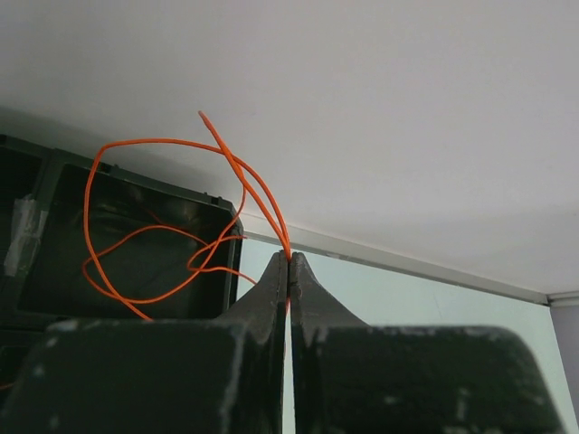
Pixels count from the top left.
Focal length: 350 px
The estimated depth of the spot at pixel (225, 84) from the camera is 22.8cm.
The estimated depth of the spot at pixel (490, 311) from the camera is 65.3cm.
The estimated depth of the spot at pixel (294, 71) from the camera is 21.7cm.
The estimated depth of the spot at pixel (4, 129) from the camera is 28.1cm.
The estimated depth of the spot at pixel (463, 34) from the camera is 18.9cm.
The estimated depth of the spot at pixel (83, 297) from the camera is 28.7cm.
